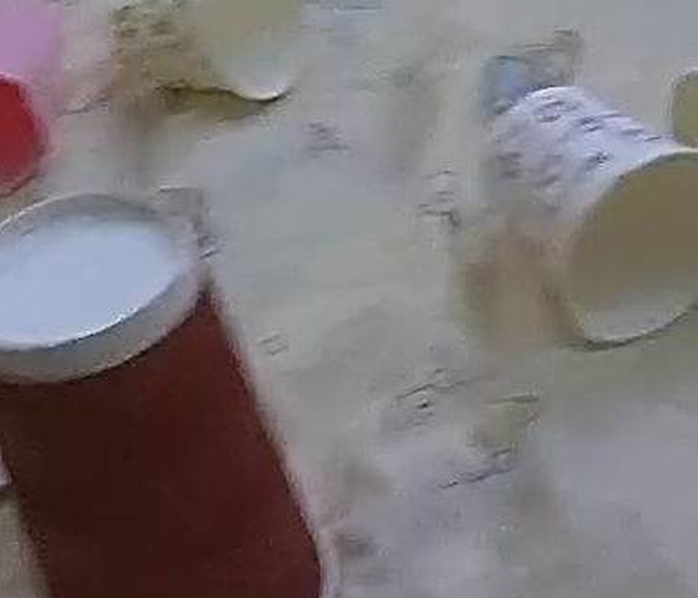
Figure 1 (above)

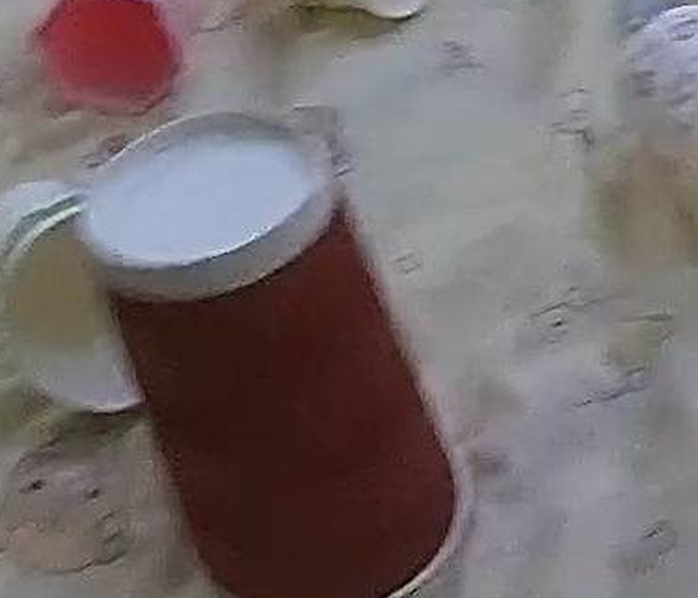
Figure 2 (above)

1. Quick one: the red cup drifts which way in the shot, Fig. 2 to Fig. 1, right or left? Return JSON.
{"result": "left"}
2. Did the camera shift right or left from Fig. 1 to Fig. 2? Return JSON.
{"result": "left"}
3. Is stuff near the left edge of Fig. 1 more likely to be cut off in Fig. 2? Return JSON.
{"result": "no"}
